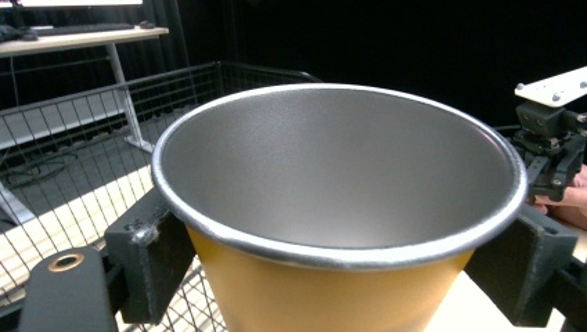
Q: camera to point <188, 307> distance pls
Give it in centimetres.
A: It's roughly 26.0 centimetres from the lens.
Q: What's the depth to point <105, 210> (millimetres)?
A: Somewhere near 388 millimetres.
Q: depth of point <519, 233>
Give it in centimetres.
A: That's 6.6 centimetres.
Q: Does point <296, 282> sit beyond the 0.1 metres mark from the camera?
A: Nope
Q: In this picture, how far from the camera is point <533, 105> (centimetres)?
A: Estimated at 32.0 centimetres.
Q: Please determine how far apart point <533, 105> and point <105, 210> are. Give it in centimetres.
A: Close to 52.1 centimetres.
